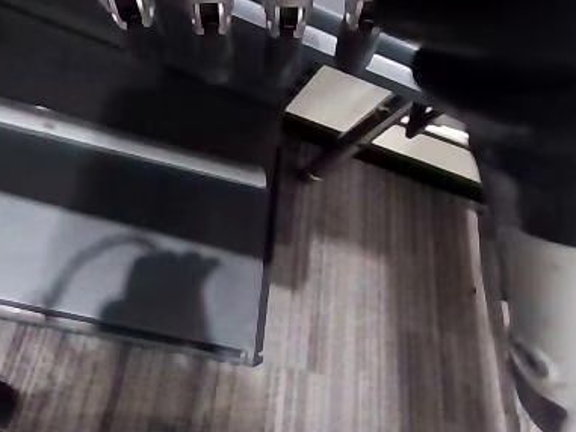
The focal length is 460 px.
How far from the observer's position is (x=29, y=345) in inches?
21.25

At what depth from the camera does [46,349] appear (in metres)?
0.543

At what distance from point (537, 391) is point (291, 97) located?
1.903 feet

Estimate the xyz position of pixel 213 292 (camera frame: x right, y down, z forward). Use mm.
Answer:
(-80, 82, 496)

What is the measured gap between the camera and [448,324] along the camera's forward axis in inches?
30.34

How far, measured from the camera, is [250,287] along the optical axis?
20.31 inches

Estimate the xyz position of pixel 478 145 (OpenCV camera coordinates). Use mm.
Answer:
(31, -12, 75)

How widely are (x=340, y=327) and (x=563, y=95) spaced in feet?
2.178

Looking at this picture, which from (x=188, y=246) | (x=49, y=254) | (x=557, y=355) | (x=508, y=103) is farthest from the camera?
(x=188, y=246)

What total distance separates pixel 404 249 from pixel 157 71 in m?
0.491

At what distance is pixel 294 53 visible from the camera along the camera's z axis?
15.3cm

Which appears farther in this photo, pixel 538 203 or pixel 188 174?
pixel 188 174

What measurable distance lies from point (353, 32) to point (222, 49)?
4.4cm

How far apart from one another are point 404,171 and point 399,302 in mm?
244

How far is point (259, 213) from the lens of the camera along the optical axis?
552mm

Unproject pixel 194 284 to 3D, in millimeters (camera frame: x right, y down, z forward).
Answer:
(-100, 73, 491)

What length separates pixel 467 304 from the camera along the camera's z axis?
0.800 m

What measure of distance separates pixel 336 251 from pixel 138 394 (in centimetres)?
35.3

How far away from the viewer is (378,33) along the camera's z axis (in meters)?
0.129

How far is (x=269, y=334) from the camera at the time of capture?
2.143 feet

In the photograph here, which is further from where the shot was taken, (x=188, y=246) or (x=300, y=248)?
(x=300, y=248)

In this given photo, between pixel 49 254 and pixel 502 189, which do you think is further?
pixel 49 254

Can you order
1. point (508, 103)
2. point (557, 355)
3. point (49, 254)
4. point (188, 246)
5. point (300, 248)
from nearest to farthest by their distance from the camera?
point (508, 103) → point (557, 355) → point (49, 254) → point (188, 246) → point (300, 248)
